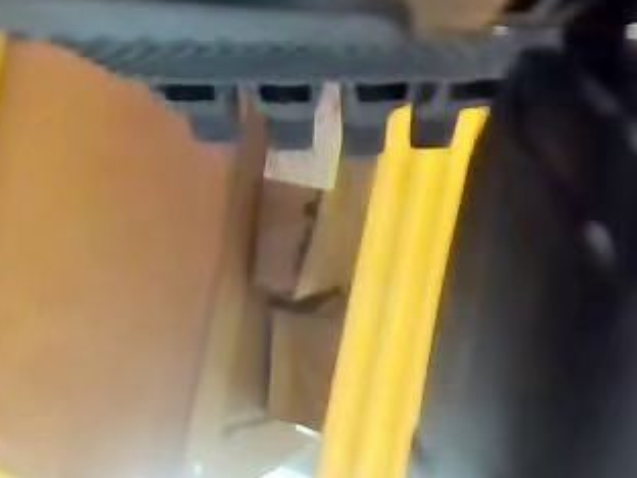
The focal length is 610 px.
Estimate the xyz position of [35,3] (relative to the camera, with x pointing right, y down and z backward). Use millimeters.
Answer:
(-26, -22, -55)

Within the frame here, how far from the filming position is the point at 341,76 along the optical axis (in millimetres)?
81

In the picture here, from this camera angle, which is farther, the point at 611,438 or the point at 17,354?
the point at 17,354

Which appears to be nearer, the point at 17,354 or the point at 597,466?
the point at 597,466

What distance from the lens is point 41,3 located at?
5.5 cm

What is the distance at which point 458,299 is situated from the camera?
0.225 feet

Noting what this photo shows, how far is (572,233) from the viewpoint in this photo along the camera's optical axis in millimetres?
50

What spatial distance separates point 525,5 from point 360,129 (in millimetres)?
72

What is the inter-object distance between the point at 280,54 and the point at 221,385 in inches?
17.81

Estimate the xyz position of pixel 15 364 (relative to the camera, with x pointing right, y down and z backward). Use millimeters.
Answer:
(-283, 116, -595)

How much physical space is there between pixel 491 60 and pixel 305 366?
463 millimetres

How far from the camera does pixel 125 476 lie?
0.51 m

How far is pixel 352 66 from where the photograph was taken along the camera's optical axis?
0.244ft

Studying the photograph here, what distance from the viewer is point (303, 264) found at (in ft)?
1.65

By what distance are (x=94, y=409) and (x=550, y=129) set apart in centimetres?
55.4

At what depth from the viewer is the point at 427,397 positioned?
0.08 m

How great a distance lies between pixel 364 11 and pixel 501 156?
0.064 ft

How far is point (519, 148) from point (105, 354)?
0.54m

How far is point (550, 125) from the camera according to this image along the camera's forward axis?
53 millimetres

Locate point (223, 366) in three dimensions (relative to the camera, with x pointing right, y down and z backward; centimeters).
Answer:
(-7.4, 10.0, -49.5)

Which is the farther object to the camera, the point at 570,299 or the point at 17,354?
the point at 17,354
